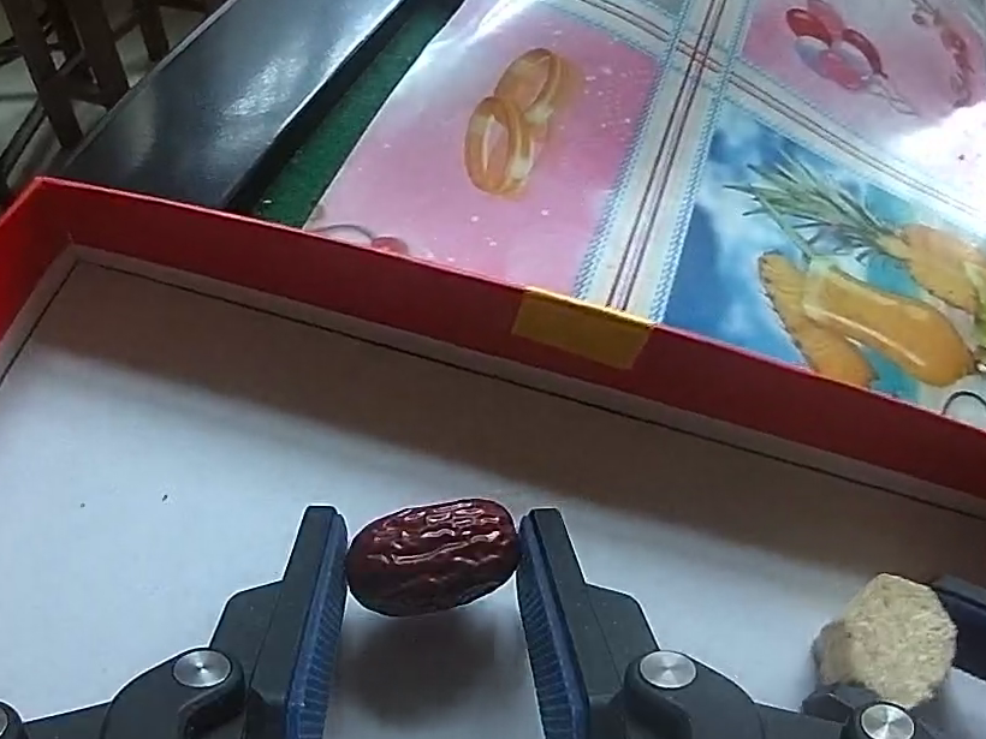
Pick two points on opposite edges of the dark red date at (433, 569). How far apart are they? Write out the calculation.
Actual span ≈ 1.7 cm
Edges: (423, 506), (440, 609)
Span in pixels = √((440 - 423)² + (609 - 506)²) = 104 px
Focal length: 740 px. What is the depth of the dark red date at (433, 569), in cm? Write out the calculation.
Distance = focal length × actual span / span in pixels = 740 × 1.7 / 104 = 12.1 cm
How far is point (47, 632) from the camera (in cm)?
12.4
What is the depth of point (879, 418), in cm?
12.8
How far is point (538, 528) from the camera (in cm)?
11.2
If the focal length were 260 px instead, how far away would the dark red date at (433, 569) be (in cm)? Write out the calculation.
Distance = focal length × actual span / span in pixels = 260 × 1.7 / 104 = 4.2 cm
